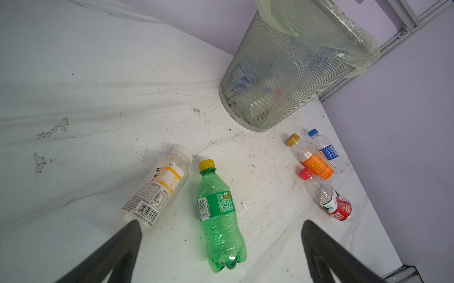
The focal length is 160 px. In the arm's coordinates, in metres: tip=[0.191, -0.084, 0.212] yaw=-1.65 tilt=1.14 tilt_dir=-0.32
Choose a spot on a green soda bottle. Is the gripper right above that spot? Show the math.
Green soda bottle: pixel (226, 246)
Where the gripper would land: (159, 248)
Offset right in the picture ≈ 0.084 m
Offset up in the picture ≈ 0.002 m
Picture right, in the arm's axes = (cos(yaw), sin(yaw)) = (cos(-1.65), sin(-1.65)) = (-0.079, -0.997)
Picture up, in the arm's axes = (-sin(yaw), cos(yaw)) = (0.997, -0.079)
Move = offset right * picture right + offset up * picture up = 0.084 * (-0.079, -0.997) + 0.002 * (0.997, -0.079) = (-0.005, -0.084) m
Goal = tip + move = (0.191, -0.084) + (-0.005, -0.084) = (0.186, -0.168) m
Length of the move = sqrt((-0.005)^2 + (-0.084)^2) = 0.084 m
Lined up (within 0.02 m)? 0.084 >= 0.02, so no
